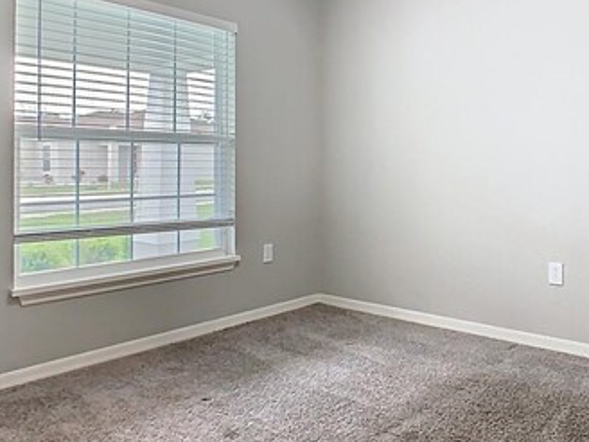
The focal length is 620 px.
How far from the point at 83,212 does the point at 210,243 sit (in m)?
0.88

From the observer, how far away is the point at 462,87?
11.8 feet

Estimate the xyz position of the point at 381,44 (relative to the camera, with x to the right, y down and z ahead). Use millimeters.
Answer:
(590, -1193, 4020)

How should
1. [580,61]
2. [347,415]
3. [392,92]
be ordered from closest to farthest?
[347,415]
[580,61]
[392,92]

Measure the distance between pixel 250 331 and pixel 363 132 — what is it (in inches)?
59.2

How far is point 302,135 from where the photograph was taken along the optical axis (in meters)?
4.32

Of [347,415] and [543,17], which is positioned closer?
[347,415]

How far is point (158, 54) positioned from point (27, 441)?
2021mm

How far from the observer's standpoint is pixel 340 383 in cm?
292

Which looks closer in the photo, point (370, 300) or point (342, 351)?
point (342, 351)

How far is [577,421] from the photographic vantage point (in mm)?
2378

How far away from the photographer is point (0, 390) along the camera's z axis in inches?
116

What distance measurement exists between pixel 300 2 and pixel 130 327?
2403mm

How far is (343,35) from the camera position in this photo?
425 centimetres

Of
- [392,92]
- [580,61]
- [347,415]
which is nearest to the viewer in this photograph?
[347,415]

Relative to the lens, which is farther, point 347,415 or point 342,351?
point 342,351

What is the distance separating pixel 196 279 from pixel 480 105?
198 centimetres

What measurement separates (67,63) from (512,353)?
2.72m

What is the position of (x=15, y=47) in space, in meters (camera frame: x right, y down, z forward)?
(-1.26, -0.80, 2.92)

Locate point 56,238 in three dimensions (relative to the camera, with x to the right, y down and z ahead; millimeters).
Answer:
(-1129, 70, 3143)

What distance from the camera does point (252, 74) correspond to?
13.0ft

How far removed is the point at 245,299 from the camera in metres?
4.05

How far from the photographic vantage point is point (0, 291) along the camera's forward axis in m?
2.99
